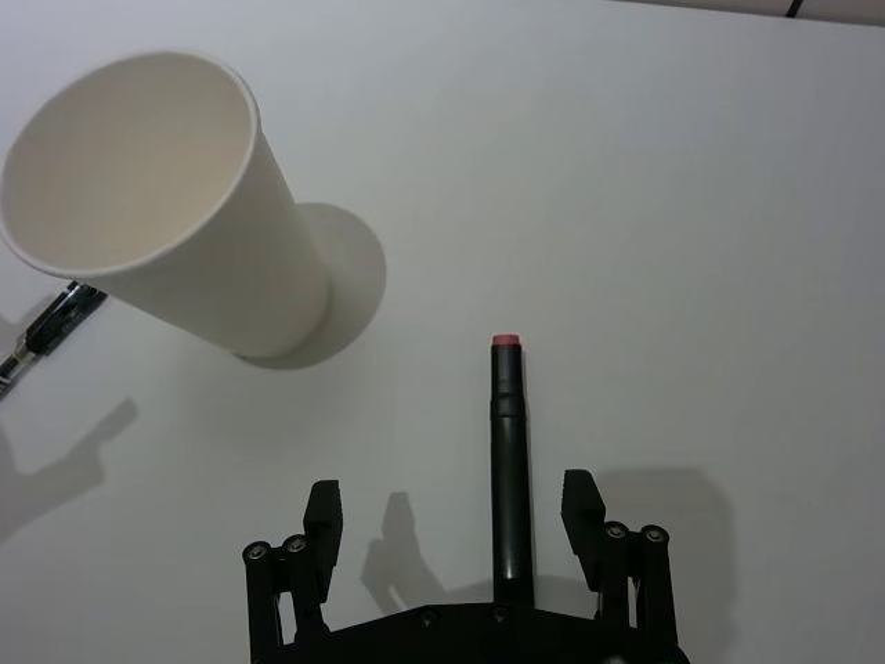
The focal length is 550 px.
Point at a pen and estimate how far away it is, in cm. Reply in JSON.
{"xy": [510, 458], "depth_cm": 21.6}
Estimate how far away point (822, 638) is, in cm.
19.8
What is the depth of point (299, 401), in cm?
25.4
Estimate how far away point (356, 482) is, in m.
0.238
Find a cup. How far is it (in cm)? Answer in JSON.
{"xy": [168, 206], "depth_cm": 22.8}
